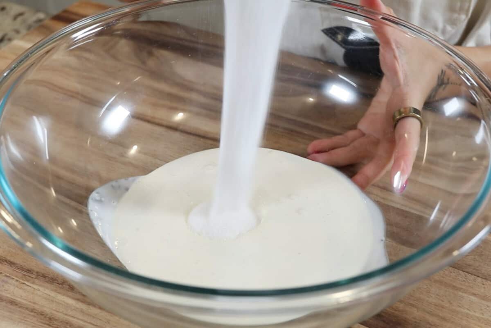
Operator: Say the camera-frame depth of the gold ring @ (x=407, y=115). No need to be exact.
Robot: Around 23 in.
